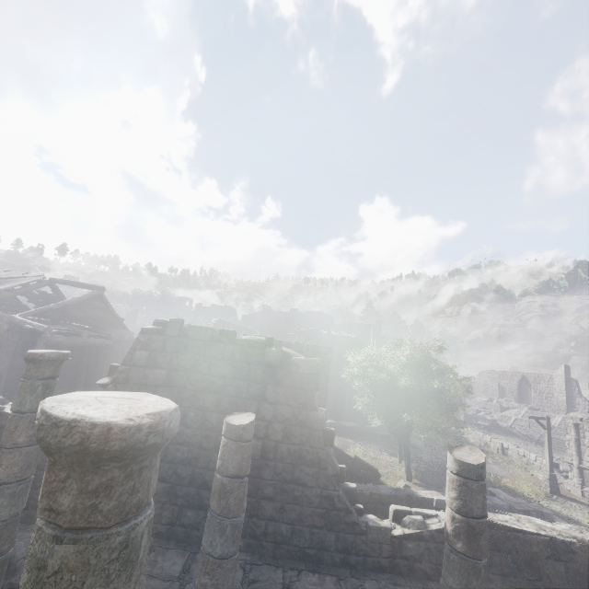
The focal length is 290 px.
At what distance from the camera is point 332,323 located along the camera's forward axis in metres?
48.8

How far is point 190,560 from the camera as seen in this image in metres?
6.05

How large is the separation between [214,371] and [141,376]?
184 centimetres

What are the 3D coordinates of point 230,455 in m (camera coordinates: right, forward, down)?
(-0.97, 4.45, 2.43)

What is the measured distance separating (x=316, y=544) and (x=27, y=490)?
566 cm

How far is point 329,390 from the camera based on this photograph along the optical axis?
113ft

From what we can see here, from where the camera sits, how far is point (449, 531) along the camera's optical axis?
14.5 feet

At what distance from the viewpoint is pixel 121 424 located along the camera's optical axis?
130 centimetres

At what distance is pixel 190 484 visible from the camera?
22.3 ft

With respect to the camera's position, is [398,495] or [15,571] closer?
[15,571]

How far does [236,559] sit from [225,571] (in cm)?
23

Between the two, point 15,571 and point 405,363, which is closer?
point 15,571

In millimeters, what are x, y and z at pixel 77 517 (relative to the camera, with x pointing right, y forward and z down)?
(-899, 1222, 926)

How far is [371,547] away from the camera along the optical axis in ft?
21.6

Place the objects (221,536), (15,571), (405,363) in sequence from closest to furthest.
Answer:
(221,536) → (15,571) → (405,363)

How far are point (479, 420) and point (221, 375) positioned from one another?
41127mm

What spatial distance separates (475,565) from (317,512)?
135 inches

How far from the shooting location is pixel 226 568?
4.15 meters

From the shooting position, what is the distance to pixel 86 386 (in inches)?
778

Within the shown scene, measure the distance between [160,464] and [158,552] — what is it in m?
1.63

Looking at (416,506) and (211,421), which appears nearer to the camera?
(211,421)

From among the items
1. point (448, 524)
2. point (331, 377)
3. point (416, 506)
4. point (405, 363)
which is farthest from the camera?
point (331, 377)

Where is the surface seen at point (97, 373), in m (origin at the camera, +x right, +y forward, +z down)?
(-13.79, 20.58, 5.50)
